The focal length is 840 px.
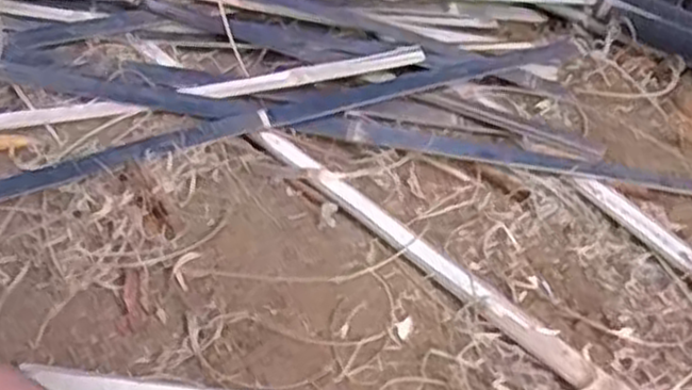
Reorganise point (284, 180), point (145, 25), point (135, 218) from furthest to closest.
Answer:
point (145, 25) > point (284, 180) > point (135, 218)

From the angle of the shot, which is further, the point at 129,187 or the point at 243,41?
the point at 243,41

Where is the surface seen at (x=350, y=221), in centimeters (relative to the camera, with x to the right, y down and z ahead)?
(0.4, 2.9, 97.5)

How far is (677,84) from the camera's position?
48.51 inches

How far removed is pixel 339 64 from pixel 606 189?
1.271ft

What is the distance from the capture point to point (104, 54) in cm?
117.2

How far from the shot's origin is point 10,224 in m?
0.922

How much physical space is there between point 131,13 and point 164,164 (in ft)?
1.267

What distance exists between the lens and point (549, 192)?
104.2 cm

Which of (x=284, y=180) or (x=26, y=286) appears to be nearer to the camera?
(x=26, y=286)

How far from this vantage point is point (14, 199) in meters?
0.946

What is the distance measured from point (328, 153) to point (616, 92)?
0.451 m

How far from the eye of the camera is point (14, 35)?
119.4cm

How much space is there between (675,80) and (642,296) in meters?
0.440

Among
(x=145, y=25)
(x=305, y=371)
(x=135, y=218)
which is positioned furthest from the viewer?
(x=145, y=25)

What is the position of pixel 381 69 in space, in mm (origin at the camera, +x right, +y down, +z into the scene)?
(48, -175, 1164)

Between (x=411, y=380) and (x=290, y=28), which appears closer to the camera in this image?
(x=411, y=380)

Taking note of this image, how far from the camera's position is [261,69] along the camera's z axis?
46.87 inches

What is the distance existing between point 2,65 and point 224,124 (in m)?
0.345

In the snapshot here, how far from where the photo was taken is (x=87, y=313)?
0.855 m

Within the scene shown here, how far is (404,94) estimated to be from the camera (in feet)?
3.757

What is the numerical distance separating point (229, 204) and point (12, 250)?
246mm

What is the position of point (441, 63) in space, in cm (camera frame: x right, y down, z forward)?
(13.1, -18.5, 117.8)
